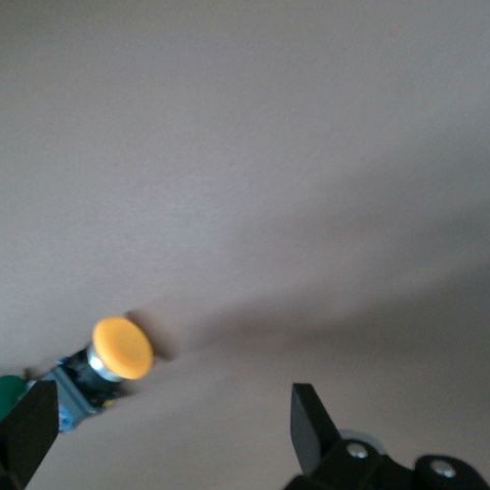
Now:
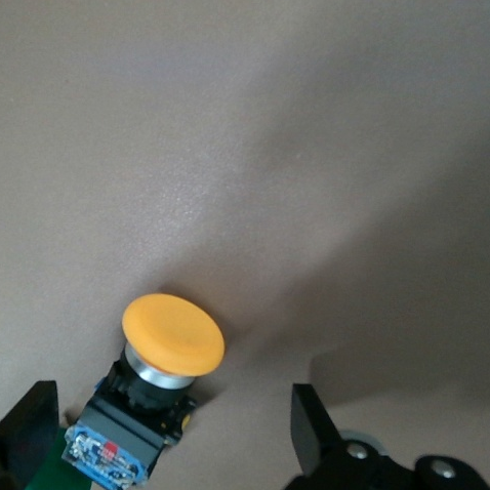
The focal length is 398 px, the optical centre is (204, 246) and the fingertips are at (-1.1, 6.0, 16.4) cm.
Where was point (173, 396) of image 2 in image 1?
[107, 385]
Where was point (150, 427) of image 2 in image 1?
[86, 399]
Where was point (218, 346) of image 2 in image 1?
[147, 364]
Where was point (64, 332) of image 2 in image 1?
[48, 316]
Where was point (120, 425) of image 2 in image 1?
[67, 391]
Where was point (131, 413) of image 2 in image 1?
[77, 386]
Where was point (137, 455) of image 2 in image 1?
[71, 413]
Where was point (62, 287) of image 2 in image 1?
[57, 288]
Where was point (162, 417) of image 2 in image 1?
[96, 395]
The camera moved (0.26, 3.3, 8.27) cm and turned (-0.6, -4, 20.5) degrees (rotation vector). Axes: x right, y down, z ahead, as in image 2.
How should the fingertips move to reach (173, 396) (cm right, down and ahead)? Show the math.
In image 1: (107, 385)
Lens distortion: small
Corrected for the turn = (107, 385) rotated by (0.6, 4, -20.5) degrees = (189, 399)
Parallax in x = 189 - 173 = 16 px
Pixels from centre = 189 - 204 = -15 px
Depth = (focal length × move right - pixels from centre × move ahead) / parallax = (398 × 0.26 - (-15) × 8.27) / 16 = (103.48 - (-124.05)) / 16 = 227.53 / 16 = 14.2 cm
Right of the camera = (x - centre x) × depth / focal length = (173 - 204) × 14.2 / 398 = -1.1 cm
Down from the camera = (y - centre y) × depth / focal length = (396 - 246) × 14.2 / 398 = 5.4 cm
From the fingertips = (right, down, depth) - fingertips = (-1.1, 5.4, 14.2) - (-1.1, 6.0, 16.4) = (0.0, -0.6, -2.2) cm
Would closing now pinch that exact spot? yes
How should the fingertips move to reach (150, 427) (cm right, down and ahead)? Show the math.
In image 1: (86, 399)
Lens distortion: small
Corrected for the turn = (86, 399) rotated by (0.6, 4, -20.5) degrees = (174, 419)
Parallax in x = 174 - 150 = 24 px
Pixels from centre = 174 - 204 = -30 px
Depth = (focal length × move right - pixels from centre × move ahead) / parallax = (398 × 0.26 - (-30) × 8.27) / 24 = (103.48 - (-248.1)) / 24 = 351.58 / 24 = 14.6 cm
Right of the camera = (x - centre x) × depth / focal length = (150 - 204) × 14.6 / 398 = -2.0 cm
Down from the camera = (y - centre y) × depth / focal length = (427 - 246) × 14.6 / 398 = 6.6 cm
From the fingertips = (right, down, depth) - fingertips = (-2.0, 6.6, 14.6) - (-1.1, 6.0, 16.4) = (-0.9, 0.6, -1.8) cm
Would closing now pinch that exact spot? yes
